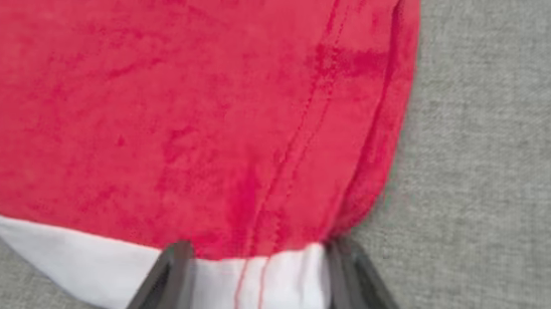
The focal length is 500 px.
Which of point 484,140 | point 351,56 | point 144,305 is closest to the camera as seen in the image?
point 144,305

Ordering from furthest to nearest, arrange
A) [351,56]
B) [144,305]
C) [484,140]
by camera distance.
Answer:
[351,56] → [484,140] → [144,305]

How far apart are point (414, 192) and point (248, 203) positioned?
3.7 cm

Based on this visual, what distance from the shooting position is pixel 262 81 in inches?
5.23

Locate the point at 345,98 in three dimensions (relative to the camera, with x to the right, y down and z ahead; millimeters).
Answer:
(17, -14, 128)

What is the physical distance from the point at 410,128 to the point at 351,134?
0.01 metres

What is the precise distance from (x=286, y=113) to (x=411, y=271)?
2.01 inches

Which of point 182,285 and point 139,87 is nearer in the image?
point 182,285

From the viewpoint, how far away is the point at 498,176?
107 mm

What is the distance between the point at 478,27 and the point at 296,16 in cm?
4.9

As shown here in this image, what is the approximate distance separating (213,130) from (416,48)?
0.193 ft

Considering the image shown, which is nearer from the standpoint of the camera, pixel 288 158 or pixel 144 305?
pixel 144 305

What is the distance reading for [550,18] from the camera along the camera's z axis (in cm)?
13.6

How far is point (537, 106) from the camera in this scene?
0.384ft

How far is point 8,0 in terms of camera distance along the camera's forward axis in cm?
13.7

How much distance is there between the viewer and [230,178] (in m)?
0.12

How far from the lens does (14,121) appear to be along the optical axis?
0.13 m

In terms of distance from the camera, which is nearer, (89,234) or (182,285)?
(182,285)

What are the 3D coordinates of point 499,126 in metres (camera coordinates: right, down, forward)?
(0.050, -0.006, 0.115)

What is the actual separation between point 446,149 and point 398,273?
0.108 ft

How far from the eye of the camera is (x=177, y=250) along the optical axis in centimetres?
10.1

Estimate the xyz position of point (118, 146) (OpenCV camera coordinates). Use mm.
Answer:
(-40, -2, 124)

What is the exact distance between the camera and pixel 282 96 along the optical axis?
0.427ft
